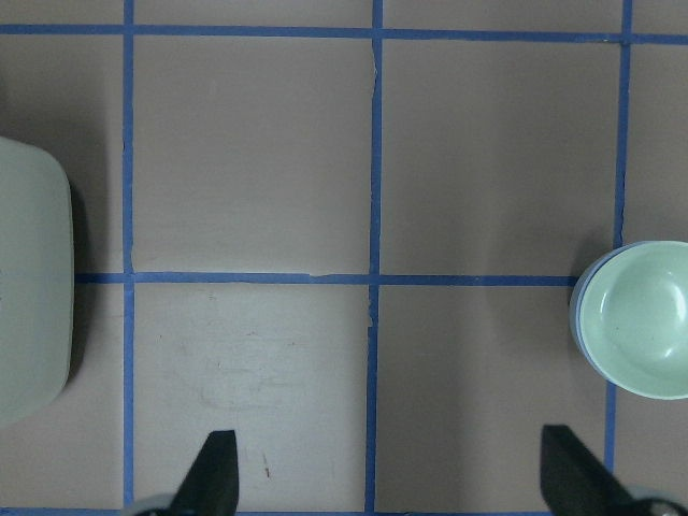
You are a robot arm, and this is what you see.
The depth of the green bowl at column 644, row 334 is 48.5 cm.
In camera coordinates, the surface at column 450, row 389 has a depth of 49.8 cm.
Between the surface at column 604, row 393 and the surface at column 40, row 206, the one that comes first in depth is the surface at column 40, row 206.
The distance separating the surface at column 183, row 108 and the green bowl at column 644, row 334 is roughly 50.0 cm.
